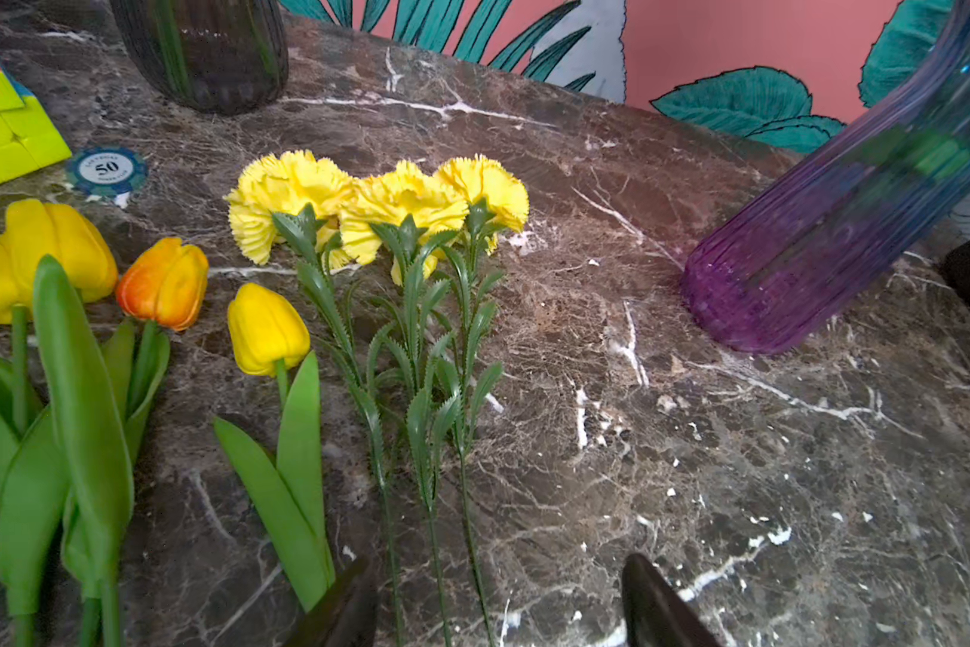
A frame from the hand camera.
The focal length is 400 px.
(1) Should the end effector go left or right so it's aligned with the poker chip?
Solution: Left
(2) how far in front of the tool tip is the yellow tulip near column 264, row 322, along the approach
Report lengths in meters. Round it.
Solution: Approximately 0.12 m
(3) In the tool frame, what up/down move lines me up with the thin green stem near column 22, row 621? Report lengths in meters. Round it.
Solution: Down 0.06 m
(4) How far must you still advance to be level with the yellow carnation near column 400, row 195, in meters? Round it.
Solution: Approximately 0.18 m
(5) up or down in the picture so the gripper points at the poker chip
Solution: Up
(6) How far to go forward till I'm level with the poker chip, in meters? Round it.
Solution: Approximately 0.21 m
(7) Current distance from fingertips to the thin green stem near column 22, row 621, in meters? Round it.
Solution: Approximately 0.18 m
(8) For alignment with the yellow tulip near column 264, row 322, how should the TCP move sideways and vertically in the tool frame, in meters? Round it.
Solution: Left 0.11 m / up 0.01 m
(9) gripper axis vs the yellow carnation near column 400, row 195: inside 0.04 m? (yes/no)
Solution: No
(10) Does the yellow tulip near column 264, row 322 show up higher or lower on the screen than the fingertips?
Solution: Higher
